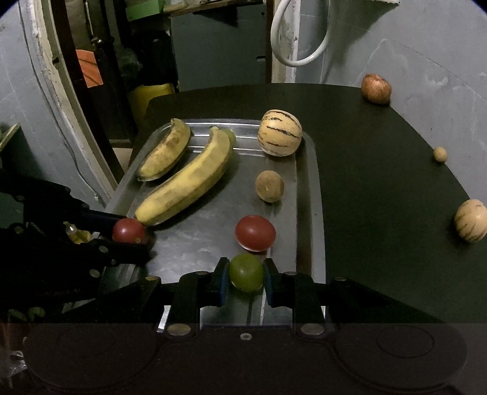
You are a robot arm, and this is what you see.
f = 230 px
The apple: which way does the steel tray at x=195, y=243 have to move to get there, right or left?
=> Right
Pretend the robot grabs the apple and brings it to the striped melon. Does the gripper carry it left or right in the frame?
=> Left
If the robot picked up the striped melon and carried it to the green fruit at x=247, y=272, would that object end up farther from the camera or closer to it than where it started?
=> Closer
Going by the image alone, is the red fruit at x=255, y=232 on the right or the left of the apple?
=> Left
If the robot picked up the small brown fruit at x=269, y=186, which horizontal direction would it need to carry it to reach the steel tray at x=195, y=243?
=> Left
